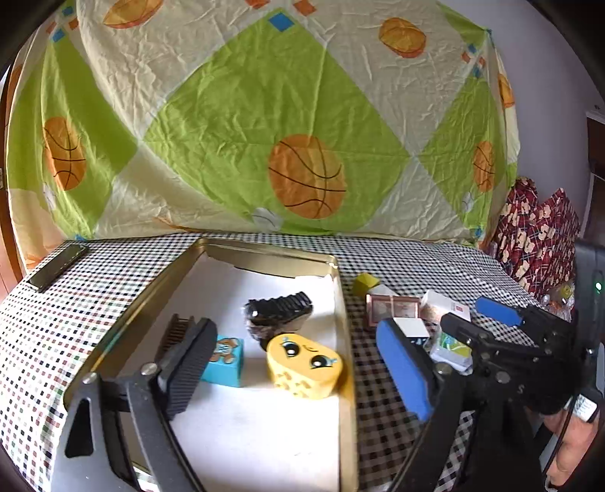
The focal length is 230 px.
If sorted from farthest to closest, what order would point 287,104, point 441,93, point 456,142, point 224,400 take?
1. point 456,142
2. point 441,93
3. point 287,104
4. point 224,400

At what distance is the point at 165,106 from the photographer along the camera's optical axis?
0.28m

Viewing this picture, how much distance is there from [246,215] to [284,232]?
0.295 feet

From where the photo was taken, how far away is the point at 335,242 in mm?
482

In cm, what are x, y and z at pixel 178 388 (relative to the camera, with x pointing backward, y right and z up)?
(-6.9, -4.4, -4.9)

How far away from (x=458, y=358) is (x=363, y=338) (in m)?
0.11

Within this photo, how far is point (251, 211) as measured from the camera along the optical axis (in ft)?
1.41

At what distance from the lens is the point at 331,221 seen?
46.1 centimetres

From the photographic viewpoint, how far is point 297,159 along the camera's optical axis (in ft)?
1.25

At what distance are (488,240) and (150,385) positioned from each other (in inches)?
38.09

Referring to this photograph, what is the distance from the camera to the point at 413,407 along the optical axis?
0.214 ft

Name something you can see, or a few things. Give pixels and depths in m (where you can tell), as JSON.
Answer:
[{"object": "dark phone", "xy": [59, 267]}, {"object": "gold tin tray", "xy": [342, 303], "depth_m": 0.222}, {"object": "yellow face-printed block", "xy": [304, 365], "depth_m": 0.164}, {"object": "basketball-print sheet", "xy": [265, 125], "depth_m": 0.340}, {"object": "blue cartoon cube", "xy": [227, 360], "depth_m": 0.158}]

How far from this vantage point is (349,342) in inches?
6.95

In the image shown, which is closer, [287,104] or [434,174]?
[287,104]

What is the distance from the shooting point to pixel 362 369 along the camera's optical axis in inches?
8.03

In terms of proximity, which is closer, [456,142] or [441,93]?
[441,93]

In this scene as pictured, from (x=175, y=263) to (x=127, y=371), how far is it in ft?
0.46

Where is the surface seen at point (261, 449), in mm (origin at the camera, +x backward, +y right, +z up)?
(-122, -24, -135)
